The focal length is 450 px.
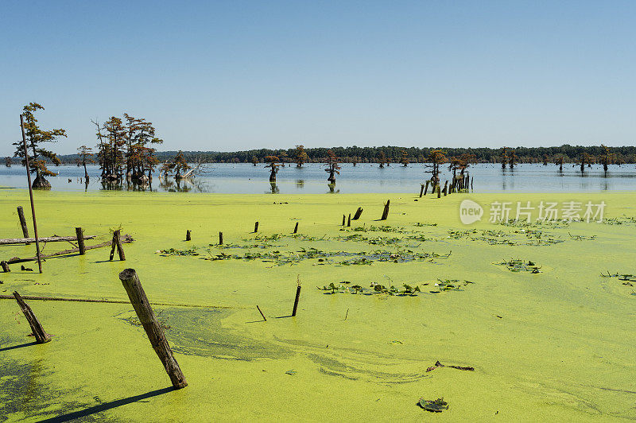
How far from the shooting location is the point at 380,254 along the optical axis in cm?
1161

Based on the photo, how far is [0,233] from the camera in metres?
15.1

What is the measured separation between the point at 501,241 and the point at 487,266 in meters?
3.83

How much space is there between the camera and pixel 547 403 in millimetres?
4387

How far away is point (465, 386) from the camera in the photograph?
4703mm

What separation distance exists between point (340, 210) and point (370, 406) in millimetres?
19789

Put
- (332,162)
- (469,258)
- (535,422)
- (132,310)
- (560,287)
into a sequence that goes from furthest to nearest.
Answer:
(332,162)
(469,258)
(560,287)
(132,310)
(535,422)

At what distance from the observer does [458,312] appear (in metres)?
7.12

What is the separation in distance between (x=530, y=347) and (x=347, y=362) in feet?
7.78

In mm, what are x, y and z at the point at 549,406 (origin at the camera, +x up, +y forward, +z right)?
(-1869, 4328, 2219)

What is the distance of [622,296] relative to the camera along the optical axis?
790cm

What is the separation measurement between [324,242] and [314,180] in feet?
208

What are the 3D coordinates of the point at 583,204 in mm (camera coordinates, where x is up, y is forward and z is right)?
(399, 26703, 15711)

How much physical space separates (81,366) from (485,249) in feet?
33.9

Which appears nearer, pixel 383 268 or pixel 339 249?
pixel 383 268

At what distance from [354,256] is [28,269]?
24.1 feet

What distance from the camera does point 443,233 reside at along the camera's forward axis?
1551 centimetres

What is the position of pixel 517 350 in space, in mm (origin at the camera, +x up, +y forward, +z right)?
(-1725, 5621, 2487)

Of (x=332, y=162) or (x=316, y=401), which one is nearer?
(x=316, y=401)

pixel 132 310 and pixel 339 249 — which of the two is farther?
pixel 339 249

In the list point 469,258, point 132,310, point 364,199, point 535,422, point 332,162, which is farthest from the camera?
point 332,162

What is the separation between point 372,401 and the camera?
4.39 meters

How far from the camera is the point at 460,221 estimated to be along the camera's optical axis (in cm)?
1902
